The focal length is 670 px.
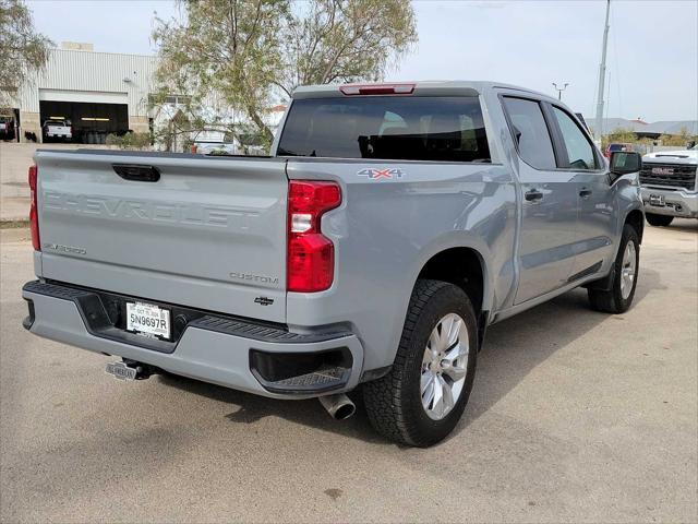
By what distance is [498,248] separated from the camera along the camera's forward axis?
4004 millimetres

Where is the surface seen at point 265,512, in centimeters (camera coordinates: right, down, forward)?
(-37, 110, 294)

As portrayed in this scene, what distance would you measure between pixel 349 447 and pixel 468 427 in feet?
2.45

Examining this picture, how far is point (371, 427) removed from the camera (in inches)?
151

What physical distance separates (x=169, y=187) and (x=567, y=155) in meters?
3.30

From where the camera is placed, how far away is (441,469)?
3354mm

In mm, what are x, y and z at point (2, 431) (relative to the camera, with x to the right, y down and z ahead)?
(-1886, 923, 3650)

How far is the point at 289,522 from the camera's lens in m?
2.87

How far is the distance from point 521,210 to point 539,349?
160 centimetres

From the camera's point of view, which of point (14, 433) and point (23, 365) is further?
point (23, 365)

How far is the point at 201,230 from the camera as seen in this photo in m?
2.96

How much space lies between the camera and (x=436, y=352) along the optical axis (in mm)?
3543

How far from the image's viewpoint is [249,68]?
13.6 metres

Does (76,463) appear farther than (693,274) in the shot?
No

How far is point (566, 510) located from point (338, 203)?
171 cm

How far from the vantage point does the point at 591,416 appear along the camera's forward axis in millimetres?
4059

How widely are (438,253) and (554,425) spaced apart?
50.0 inches

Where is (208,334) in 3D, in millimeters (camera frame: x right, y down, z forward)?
(-607, 314, 2902)

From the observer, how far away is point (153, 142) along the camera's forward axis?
572 inches

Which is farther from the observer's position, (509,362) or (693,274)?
(693,274)

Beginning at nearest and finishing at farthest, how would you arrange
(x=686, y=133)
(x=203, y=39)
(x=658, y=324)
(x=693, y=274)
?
(x=658, y=324) < (x=693, y=274) < (x=203, y=39) < (x=686, y=133)

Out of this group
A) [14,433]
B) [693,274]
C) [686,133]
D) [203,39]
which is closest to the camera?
[14,433]

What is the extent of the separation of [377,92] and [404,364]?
2141mm
